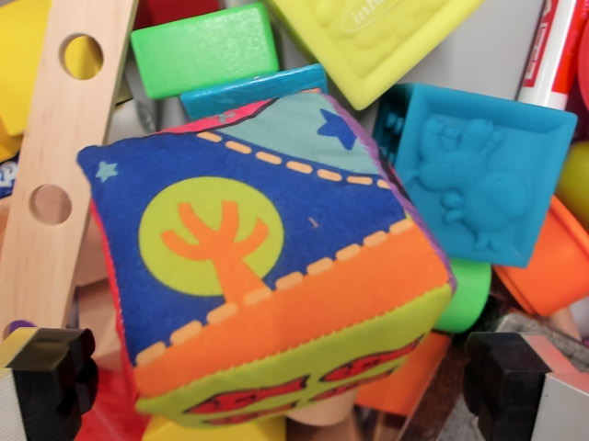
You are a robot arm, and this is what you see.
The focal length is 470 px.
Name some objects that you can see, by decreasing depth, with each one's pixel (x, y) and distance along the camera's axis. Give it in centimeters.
orange block: [400, 393], 21.6 cm
red and white marker: [550, 72], 18.4 cm
orange plastic cup: [556, 277], 18.3 cm
yellow rubber block: [23, 23], 17.1 cm
wooden plank with holes: [39, 258], 16.4 cm
blue rubber block: [482, 172], 15.9 cm
green wooden block: [221, 47], 15.4 cm
yellow block: [365, 47], 14.8 cm
blue rubber block: [215, 100], 14.3 cm
soft fabric cube: [265, 262], 10.9 cm

